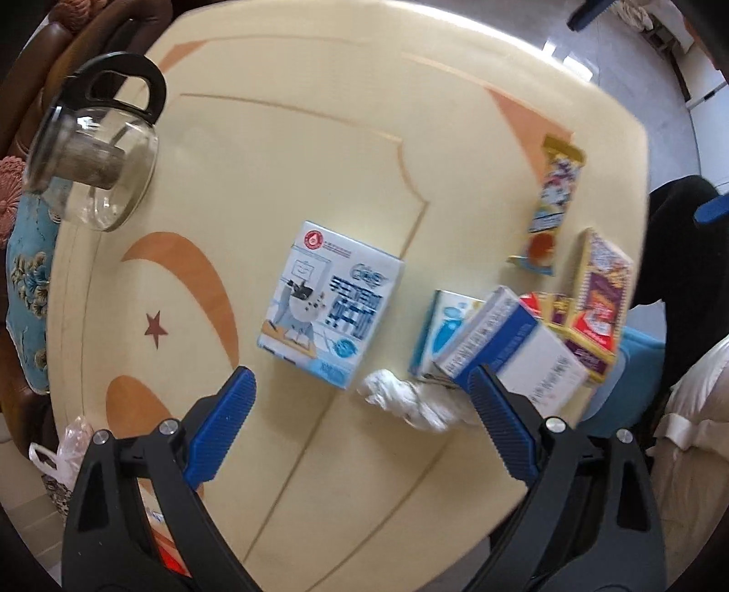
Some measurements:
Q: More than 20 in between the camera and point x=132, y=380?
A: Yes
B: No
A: B: No
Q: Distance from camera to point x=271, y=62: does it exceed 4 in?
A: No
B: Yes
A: B: Yes
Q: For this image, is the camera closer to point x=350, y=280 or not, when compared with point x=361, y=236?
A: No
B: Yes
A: B: Yes
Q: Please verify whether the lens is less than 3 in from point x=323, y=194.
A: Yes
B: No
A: B: No
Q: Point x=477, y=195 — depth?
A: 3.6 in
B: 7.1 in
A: B: 7.1 in
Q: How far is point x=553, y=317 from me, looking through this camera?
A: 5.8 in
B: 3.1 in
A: A: 5.8 in
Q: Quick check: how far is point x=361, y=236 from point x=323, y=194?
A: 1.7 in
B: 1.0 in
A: A: 1.7 in
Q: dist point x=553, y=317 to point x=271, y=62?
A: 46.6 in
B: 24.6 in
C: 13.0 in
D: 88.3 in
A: C: 13.0 in
